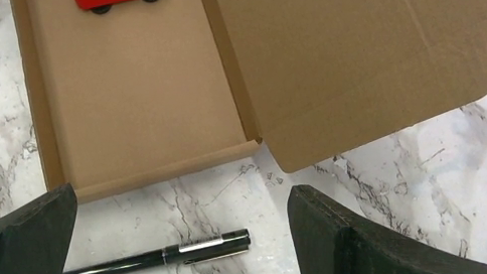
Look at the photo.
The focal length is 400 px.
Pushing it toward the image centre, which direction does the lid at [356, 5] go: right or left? left
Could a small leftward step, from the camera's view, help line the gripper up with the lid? no
